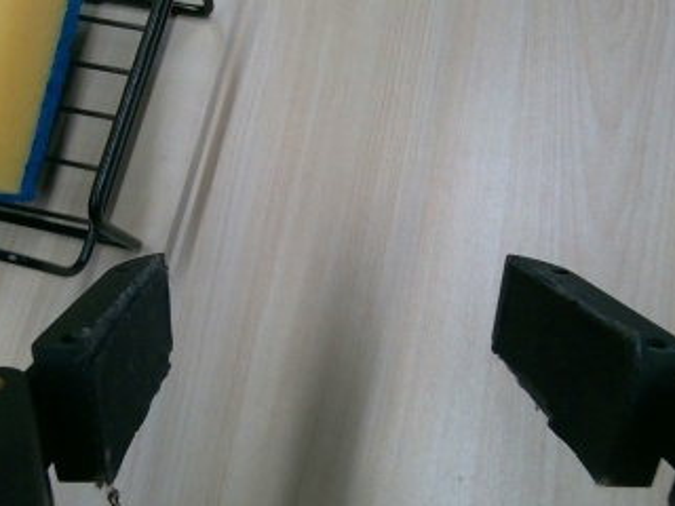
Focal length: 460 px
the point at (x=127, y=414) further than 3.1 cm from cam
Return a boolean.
true
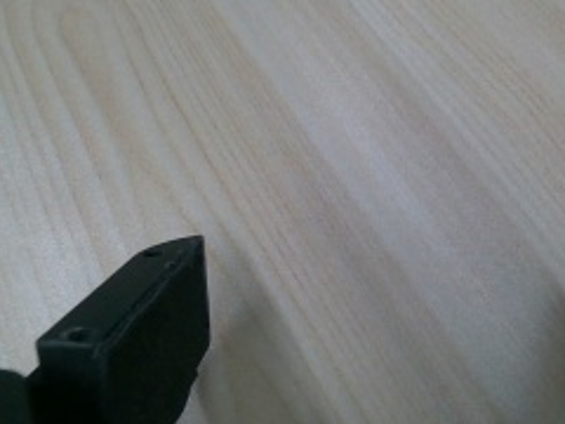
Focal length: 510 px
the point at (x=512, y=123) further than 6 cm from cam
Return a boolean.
true
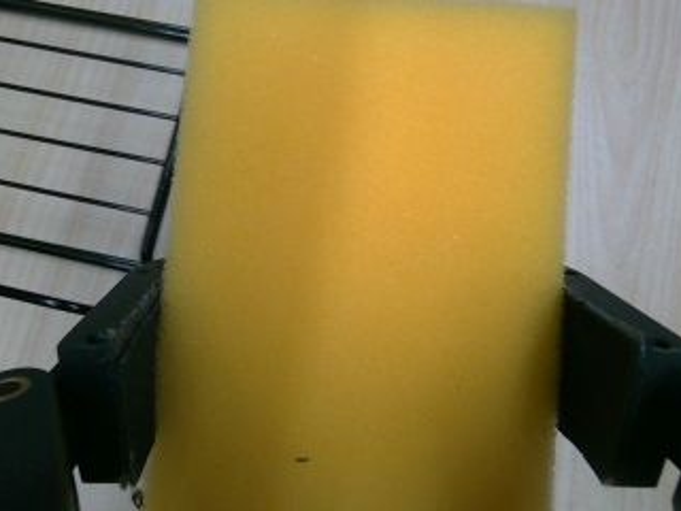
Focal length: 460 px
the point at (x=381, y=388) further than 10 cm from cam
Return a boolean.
false
